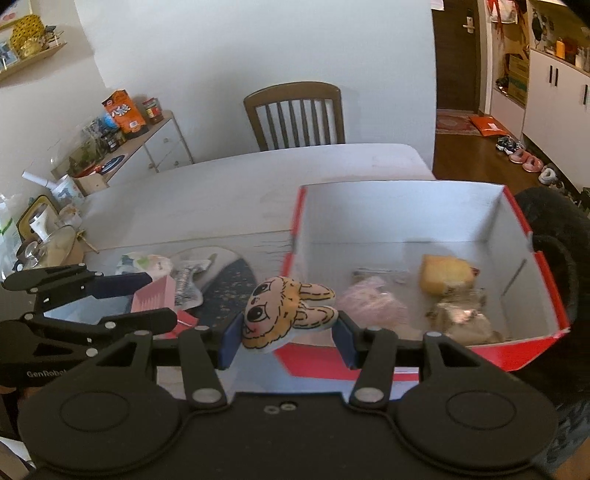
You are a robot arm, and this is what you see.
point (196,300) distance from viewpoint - 38.5 centimeters
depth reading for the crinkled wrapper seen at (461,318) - 24.2 centimeters
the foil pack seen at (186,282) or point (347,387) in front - point (347,387)
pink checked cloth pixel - no pink checked cloth visible
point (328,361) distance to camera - 22.5 centimeters
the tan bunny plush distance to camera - 12.7 centimeters
